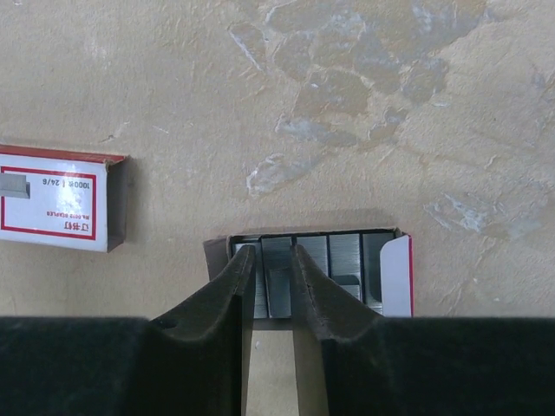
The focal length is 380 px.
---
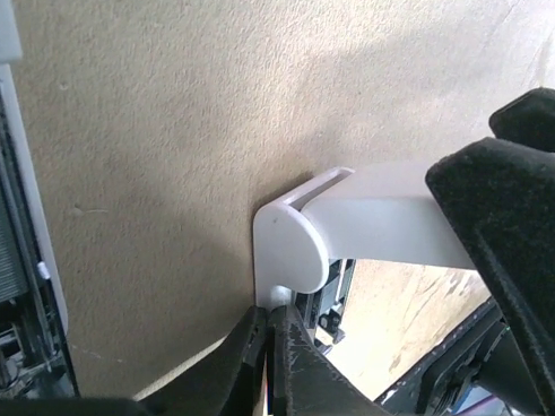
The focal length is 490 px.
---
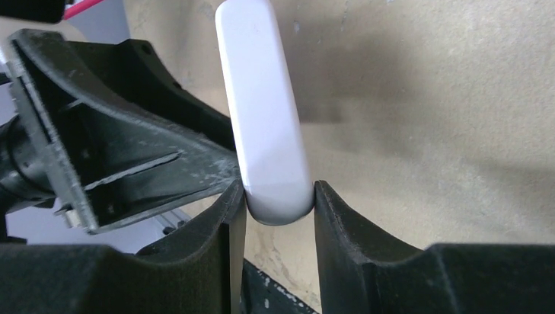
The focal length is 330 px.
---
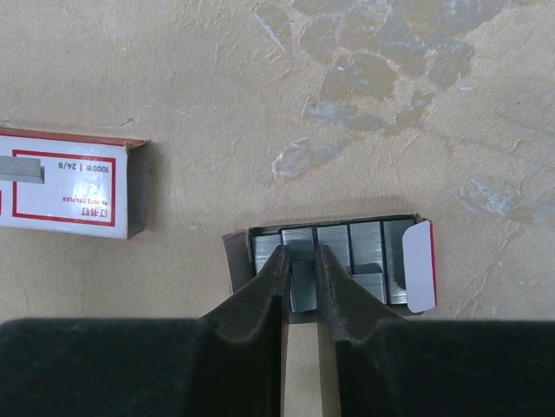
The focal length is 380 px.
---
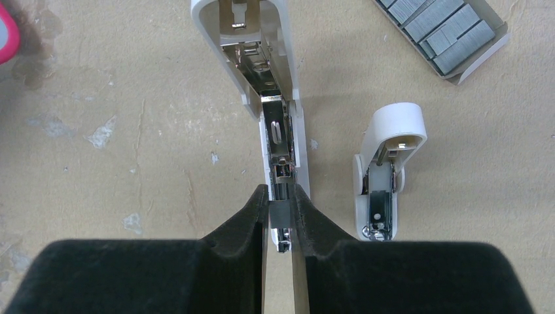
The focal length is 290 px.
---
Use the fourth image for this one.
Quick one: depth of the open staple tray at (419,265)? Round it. approx. 15 cm
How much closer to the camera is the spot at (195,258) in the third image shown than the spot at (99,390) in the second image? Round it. 6 cm
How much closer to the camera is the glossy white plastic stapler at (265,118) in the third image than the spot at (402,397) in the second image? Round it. 18 cm
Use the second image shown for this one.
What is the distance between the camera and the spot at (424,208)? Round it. approx. 10 cm
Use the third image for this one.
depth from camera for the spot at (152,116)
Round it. approx. 16 cm
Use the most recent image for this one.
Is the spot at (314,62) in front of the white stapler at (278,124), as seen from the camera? no
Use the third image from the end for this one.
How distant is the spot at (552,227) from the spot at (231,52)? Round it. approx. 15 cm
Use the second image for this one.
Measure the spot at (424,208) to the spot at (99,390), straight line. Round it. approx. 9 cm
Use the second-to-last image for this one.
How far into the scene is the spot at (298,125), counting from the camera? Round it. approx. 15 cm
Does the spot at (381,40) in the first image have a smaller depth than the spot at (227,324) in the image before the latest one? no
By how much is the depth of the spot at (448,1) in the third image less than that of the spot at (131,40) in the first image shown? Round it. 2 cm
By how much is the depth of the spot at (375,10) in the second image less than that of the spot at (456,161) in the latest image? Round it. 6 cm
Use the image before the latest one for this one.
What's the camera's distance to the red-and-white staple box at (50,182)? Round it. approx. 15 cm
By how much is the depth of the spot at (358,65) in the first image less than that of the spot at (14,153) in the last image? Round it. 7 cm
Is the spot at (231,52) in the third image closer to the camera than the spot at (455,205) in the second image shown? no
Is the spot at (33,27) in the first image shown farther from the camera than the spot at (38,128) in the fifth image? no
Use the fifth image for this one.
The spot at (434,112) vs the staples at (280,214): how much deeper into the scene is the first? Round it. approx. 3 cm
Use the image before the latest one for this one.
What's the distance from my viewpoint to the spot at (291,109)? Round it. approx. 15 cm
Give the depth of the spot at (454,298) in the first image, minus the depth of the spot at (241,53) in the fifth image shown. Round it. 6 cm
